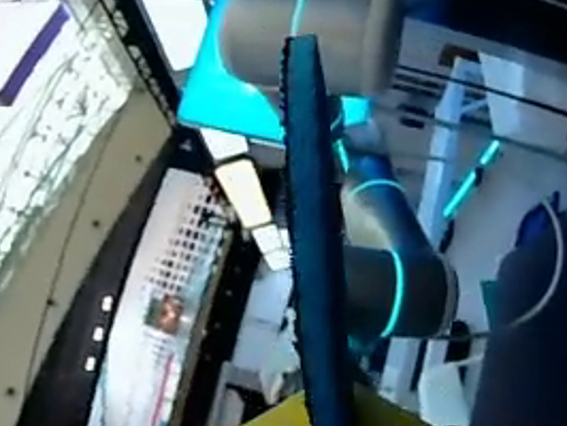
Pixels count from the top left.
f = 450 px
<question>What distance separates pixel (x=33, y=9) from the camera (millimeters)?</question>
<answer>~1966 mm.</answer>
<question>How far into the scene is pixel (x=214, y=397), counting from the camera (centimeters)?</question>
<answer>~676.5 cm.</answer>
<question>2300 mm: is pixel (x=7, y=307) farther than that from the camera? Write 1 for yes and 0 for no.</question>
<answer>1</answer>
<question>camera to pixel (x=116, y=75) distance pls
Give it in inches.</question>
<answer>~217.1 in.</answer>
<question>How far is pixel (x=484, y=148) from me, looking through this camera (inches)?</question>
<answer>~124.9 in.</answer>
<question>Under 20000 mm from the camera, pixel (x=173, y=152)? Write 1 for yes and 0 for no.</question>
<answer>1</answer>
